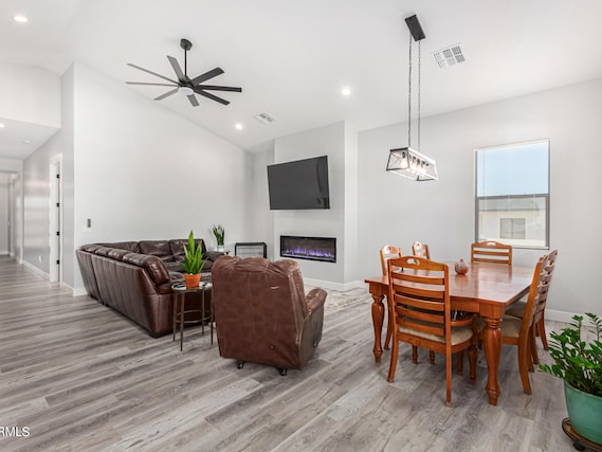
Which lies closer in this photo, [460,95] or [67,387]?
[67,387]

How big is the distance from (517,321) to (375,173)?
12.4 ft

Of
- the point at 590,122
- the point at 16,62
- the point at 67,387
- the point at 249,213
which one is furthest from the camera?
the point at 249,213

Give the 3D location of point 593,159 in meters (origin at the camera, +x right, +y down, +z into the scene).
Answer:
(3.56, -0.81, 3.96)

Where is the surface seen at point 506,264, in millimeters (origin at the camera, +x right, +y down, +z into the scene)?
(2601, 482, 4087)

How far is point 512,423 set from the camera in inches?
81.0

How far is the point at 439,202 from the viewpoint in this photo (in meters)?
5.16

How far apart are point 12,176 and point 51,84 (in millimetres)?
6761

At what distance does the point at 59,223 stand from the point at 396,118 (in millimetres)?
6762

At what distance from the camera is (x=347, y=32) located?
12.2 feet

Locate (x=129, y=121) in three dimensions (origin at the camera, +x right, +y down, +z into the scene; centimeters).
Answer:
(-330, -202, 603)

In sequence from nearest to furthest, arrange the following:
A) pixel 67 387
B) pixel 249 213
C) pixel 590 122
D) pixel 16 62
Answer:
1. pixel 67 387
2. pixel 590 122
3. pixel 16 62
4. pixel 249 213

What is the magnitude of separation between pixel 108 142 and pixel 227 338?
16.0 ft

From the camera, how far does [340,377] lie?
264cm

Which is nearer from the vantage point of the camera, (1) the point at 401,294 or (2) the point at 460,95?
(1) the point at 401,294

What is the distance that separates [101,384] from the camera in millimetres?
2471

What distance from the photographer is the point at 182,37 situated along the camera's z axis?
14.4 ft

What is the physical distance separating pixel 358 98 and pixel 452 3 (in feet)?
6.72

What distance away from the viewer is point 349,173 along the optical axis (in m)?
5.96

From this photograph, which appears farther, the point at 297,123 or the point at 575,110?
the point at 297,123

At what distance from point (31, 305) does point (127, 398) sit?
374cm

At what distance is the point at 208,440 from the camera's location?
1857 millimetres

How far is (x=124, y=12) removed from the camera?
4.10 metres
